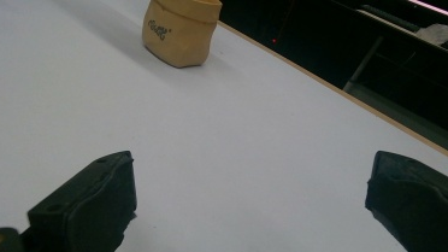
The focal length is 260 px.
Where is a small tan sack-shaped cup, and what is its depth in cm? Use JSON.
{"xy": [181, 21], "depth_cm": 27.6}
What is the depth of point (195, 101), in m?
0.266
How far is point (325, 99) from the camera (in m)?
0.392
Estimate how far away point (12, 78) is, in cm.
20.3
